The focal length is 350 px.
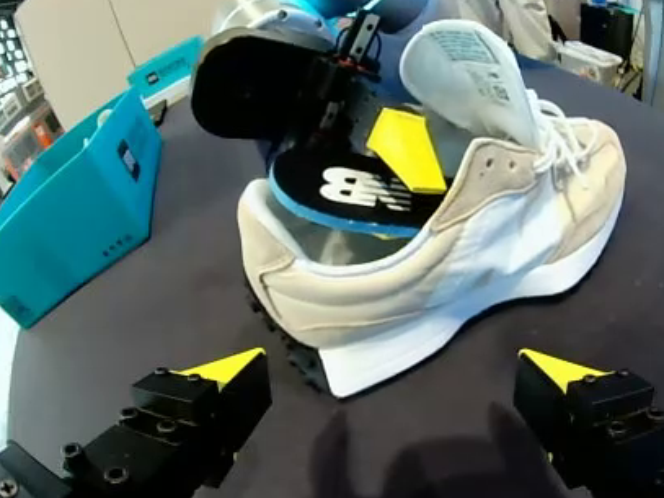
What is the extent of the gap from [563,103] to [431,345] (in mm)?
359

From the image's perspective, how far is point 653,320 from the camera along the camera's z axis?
0.15 meters

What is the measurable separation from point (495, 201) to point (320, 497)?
18.3cm

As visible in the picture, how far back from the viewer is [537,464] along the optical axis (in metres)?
0.13

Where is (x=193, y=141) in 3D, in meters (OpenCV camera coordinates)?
(-0.255, -0.185, 0.565)

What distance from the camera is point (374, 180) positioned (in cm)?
16.1

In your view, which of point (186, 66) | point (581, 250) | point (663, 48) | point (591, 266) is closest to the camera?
point (581, 250)

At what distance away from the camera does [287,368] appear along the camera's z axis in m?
0.22

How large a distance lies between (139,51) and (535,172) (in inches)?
95.58

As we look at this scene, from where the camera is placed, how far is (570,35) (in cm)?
180.7

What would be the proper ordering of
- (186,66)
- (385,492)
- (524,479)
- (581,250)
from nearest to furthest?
(524,479) → (385,492) → (581,250) → (186,66)

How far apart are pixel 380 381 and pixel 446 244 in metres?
0.10

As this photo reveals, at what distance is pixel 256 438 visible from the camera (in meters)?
0.19

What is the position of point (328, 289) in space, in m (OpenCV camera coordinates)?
(-0.002, 0.018, 0.150)

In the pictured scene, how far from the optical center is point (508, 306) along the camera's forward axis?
0.20 metres

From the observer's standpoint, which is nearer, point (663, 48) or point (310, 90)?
point (310, 90)

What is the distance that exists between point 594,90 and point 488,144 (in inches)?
15.55

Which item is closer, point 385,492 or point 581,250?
point 385,492

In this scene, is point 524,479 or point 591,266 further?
point 591,266

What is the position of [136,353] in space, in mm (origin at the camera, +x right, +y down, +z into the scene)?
(-184, 97, 272)

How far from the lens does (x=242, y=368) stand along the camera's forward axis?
90 mm

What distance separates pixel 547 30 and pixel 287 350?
1580 millimetres

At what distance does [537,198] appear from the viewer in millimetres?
155
